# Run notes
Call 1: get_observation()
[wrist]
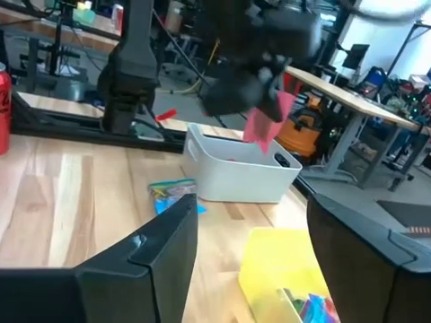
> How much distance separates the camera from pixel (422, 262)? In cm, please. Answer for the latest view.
about 6 cm
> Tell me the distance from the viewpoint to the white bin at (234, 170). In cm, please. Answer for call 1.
about 46 cm
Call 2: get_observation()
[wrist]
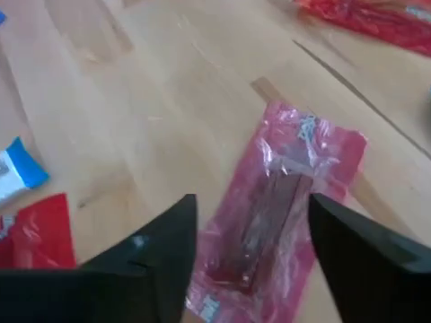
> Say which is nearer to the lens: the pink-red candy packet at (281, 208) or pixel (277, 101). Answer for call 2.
the pink-red candy packet at (281, 208)
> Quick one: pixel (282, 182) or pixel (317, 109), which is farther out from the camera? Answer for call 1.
pixel (317, 109)
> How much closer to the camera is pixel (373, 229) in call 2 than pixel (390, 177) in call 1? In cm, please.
349 cm
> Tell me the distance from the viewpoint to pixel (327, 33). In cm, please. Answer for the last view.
about 19 cm
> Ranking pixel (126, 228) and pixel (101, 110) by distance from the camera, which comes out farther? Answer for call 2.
pixel (101, 110)
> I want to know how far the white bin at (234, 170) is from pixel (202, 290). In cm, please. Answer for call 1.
about 19 cm
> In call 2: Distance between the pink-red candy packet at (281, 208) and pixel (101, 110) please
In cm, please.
about 13 cm
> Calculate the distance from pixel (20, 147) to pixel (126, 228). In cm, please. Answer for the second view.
about 8 cm
